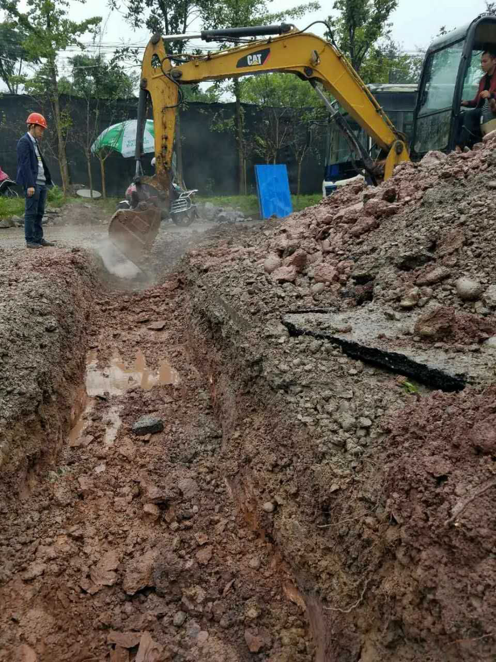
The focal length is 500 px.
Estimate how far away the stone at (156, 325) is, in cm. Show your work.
Endpoints: (146, 327), (166, 324)
Physical size ≈ 24.2 cm
Size in the image = sqrt((166 - 146)^2 + (327 - 324)^2) = 20 px
Distance = focal length * physical size / size in the image = 500 * 24.2 / 20 = 605.0 cm
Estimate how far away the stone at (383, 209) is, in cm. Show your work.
Endpoints: (363, 205), (396, 212)
Physical size ≈ 36.4 cm
Size in the image = sqrt((396 - 363)^2 + (212 - 205)^2) = 34 px
Distance = focal length * physical size / size in the image = 500 * 36.4 / 34 = 535.3 cm
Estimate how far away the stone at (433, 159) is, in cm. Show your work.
Endpoints: (421, 158), (446, 162)
Physical size ≈ 30.3 cm
Size in the image = sqrt((446 - 421)^2 + (162 - 158)^2) = 25 px
Distance = focal length * physical size / size in the image = 500 * 30.3 / 25 = 606.0 cm
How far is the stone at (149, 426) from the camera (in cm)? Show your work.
Endpoints: (131, 427), (163, 423)
Physical size ≈ 26.4 cm
Size in the image = sqrt((163 - 131)^2 + (427 - 423)^2) = 32 px
Distance = focal length * physical size / size in the image = 500 * 26.4 / 32 = 412.5 cm
